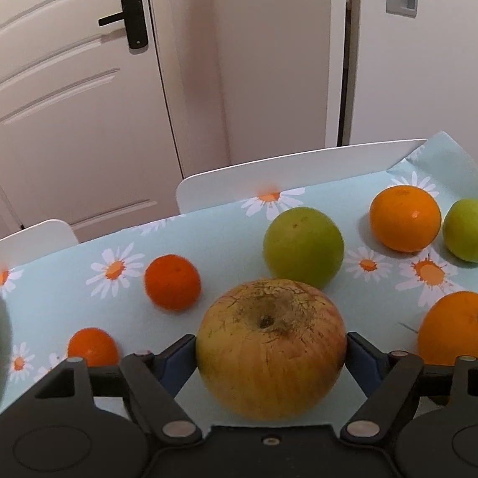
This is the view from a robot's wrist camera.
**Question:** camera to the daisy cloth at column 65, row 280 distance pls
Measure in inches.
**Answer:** 9.1 inches

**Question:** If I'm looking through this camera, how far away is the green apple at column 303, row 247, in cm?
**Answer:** 18.8 centimetres

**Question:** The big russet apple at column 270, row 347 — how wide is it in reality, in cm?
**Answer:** 6.5 centimetres

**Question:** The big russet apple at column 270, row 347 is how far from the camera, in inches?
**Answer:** 4.6 inches

